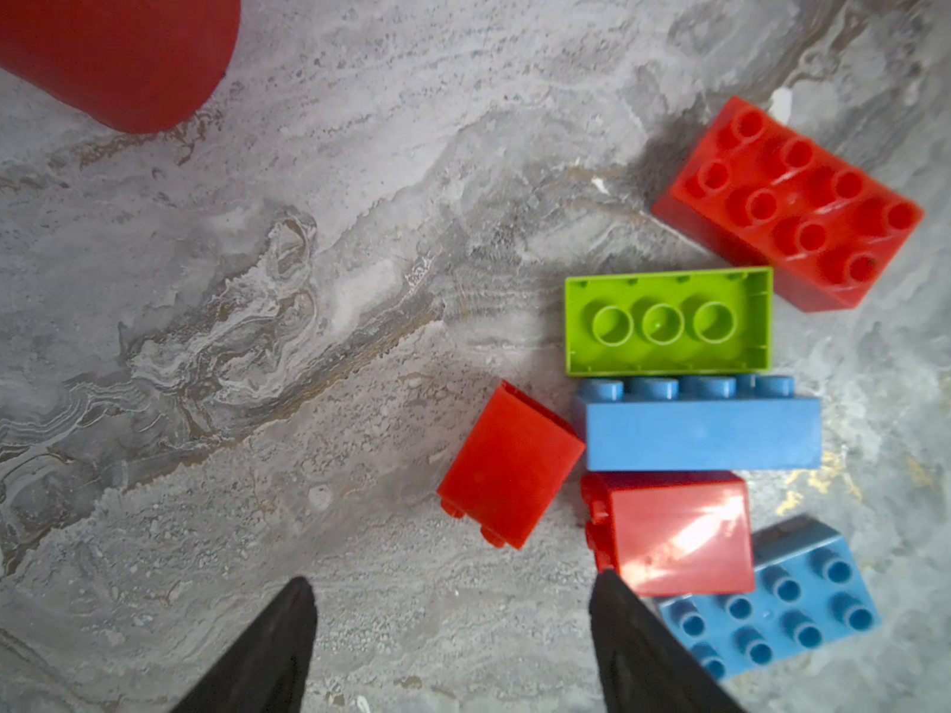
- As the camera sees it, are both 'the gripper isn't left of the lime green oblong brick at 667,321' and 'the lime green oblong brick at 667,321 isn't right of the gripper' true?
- No.
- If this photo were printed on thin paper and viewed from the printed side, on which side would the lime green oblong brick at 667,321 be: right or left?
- Right.
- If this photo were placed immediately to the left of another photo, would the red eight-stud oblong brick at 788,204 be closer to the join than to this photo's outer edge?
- Yes.
